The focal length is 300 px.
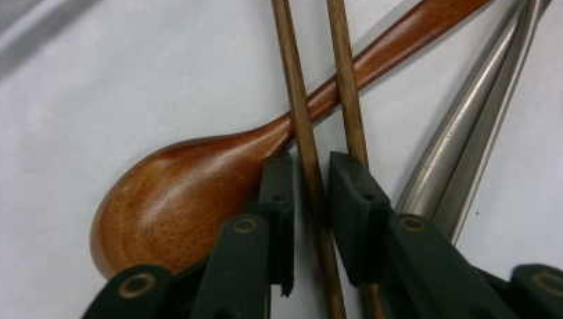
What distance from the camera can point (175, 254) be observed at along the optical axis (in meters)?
0.097

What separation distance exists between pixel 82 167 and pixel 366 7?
11.8 cm

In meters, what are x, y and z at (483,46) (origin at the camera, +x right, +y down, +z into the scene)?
(0.080, -0.045, 0.117)

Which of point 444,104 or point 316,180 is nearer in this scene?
point 316,180

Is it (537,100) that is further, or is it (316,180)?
(537,100)

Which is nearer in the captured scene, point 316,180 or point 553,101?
point 316,180

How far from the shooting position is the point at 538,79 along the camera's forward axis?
0.119 metres

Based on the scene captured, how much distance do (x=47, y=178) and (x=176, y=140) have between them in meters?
0.045

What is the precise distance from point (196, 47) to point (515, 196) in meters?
0.136

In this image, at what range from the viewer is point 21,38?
103mm

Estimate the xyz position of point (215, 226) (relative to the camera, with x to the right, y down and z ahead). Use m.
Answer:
(-0.022, 0.022, 0.100)

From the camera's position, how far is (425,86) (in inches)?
4.53

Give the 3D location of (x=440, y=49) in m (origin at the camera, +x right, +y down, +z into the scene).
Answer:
(0.062, -0.043, 0.115)

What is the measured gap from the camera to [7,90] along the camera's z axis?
10.2 cm

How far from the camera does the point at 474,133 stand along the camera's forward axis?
110 millimetres

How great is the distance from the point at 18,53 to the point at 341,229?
121 millimetres

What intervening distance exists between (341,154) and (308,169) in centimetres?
1.2

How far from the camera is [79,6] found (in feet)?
0.341

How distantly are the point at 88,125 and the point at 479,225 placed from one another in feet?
0.496

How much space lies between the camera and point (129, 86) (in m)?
0.106

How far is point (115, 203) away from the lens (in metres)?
0.097
